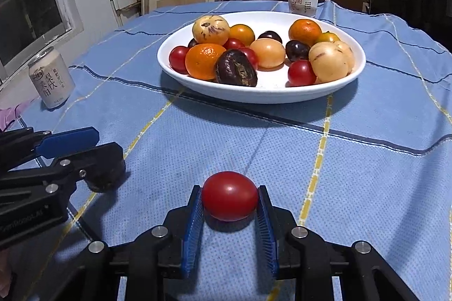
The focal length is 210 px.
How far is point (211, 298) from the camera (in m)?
0.097
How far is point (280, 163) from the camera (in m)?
0.156
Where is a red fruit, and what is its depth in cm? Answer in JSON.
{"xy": [253, 58], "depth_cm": 20.7}
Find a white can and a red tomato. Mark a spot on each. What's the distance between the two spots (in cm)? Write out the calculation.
White can: at (52, 88), depth ≈ 23.7 cm
Red tomato: at (229, 195), depth ≈ 10.7 cm
Difference in the image plane ≈ 29.2 cm
Depth difference = 23.7 - 10.7 = 13.0 cm
Straight-line distance = sqrt(difference in the image plane^2 + depth difference^2) = sqrt(29.2^2 + 13.0^2) = 32.0 cm
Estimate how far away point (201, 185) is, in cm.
15.1
